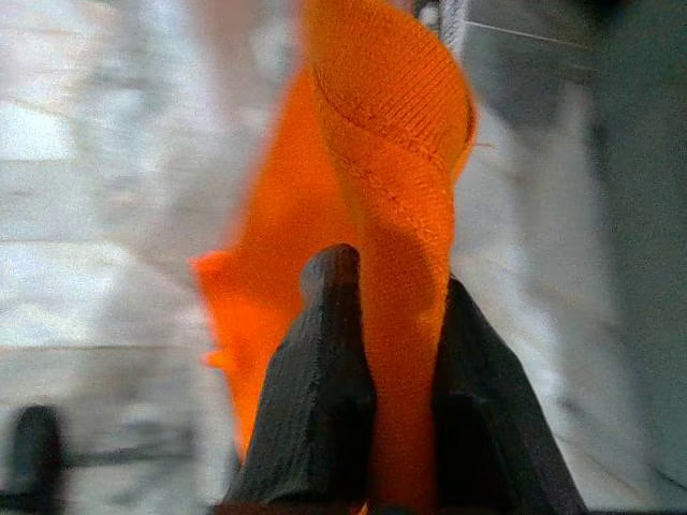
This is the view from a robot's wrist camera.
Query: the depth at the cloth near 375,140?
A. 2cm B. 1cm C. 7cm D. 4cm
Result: C.
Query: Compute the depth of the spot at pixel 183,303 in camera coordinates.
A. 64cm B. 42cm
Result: A.
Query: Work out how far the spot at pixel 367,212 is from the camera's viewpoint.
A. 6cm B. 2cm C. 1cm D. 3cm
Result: A.
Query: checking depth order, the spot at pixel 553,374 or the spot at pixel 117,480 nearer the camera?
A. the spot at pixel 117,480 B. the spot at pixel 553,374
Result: A.
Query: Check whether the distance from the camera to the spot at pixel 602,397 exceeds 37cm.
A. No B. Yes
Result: B.
